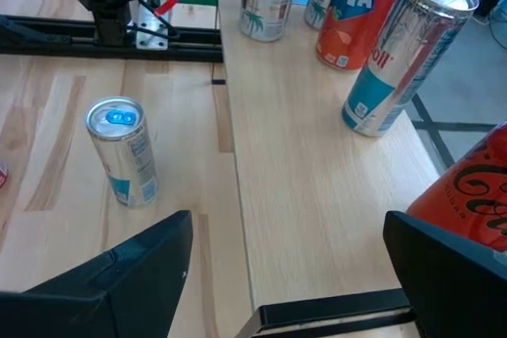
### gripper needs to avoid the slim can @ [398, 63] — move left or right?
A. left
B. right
A.

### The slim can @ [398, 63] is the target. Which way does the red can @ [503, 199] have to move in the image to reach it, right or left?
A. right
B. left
B.

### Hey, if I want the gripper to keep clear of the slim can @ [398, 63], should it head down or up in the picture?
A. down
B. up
A.

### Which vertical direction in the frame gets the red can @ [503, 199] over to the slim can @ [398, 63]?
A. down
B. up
B.

